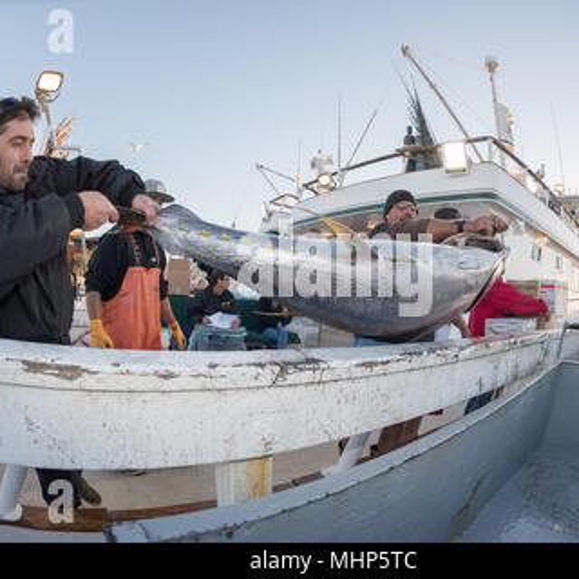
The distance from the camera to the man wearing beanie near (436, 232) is 2.7 m.
